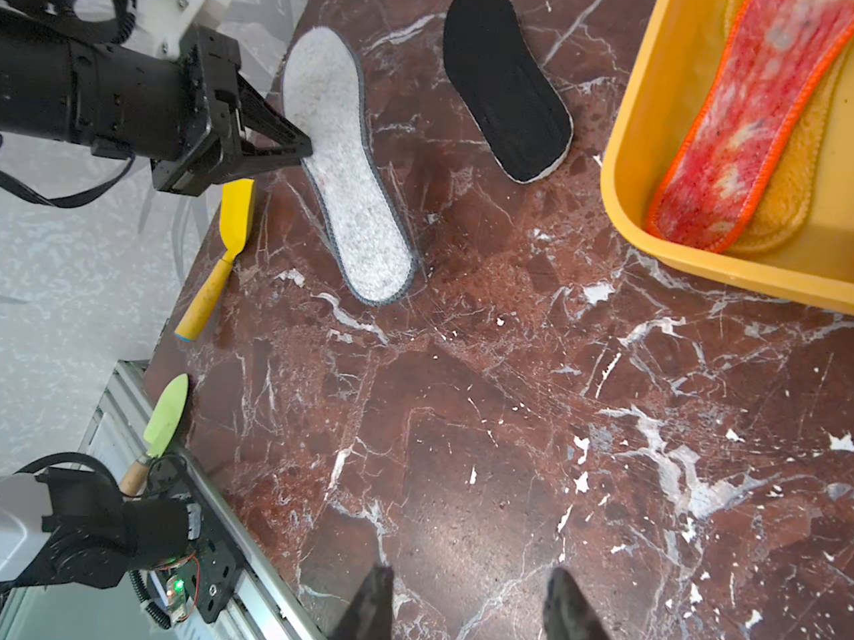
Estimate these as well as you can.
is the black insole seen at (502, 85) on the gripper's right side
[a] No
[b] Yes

[b] Yes

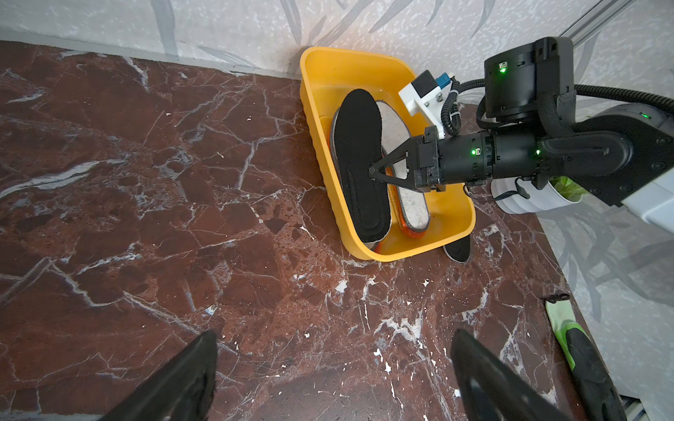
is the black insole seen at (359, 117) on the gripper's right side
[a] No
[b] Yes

[b] Yes

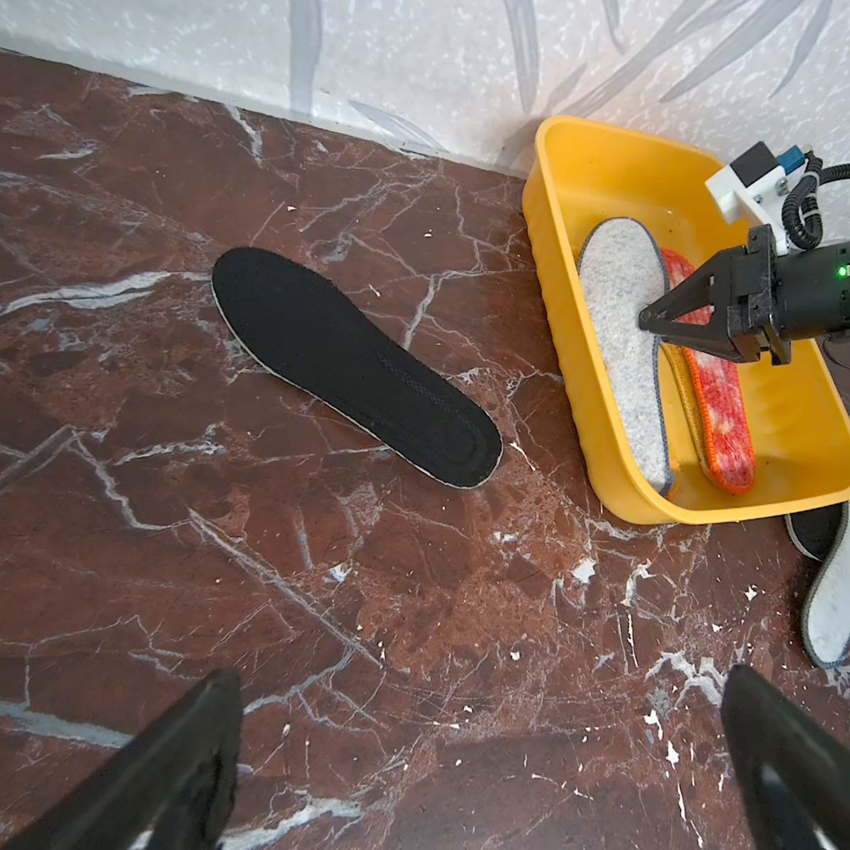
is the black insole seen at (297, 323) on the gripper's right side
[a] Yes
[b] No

[b] No

